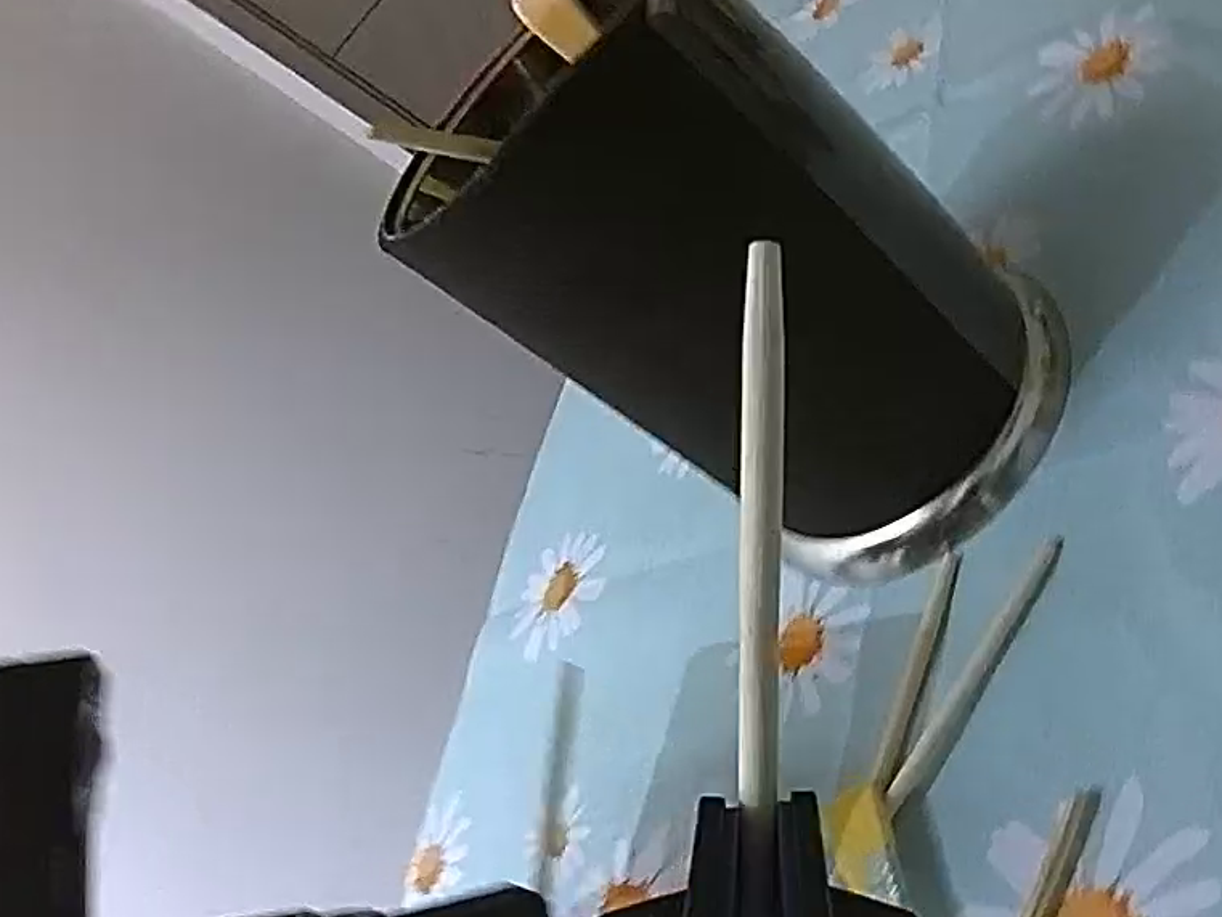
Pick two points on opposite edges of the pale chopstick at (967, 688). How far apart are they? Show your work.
Actual span ≈ 8.2 cm
Edges: (892, 811), (1060, 540)
Span in pixels = √((1060 − 892)² + (811 − 540)²) = 319 px
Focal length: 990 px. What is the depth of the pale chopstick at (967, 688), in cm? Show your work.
Depth = focal length × actual span ÷ span in pixels = 990 × 8.2 ÷ 319 = 25.4 cm
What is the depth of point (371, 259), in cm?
156.0
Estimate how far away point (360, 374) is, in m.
1.531
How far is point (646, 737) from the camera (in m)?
0.332
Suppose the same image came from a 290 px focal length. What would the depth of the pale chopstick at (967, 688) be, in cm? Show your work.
Depth = focal length × actual span ÷ span in pixels = 290 × 8.2 ÷ 319 = 7.5 cm
